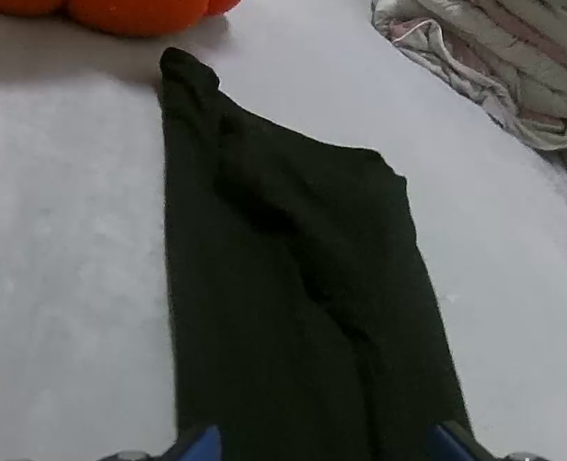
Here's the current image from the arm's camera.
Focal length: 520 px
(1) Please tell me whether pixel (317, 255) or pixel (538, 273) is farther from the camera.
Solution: Pixel (538, 273).
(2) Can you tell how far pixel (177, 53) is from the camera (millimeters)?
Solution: 378mm.
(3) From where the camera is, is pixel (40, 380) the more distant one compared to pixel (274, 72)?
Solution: No.
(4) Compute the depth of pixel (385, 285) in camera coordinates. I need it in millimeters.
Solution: 351mm.
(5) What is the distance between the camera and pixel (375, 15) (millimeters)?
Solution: 987mm.
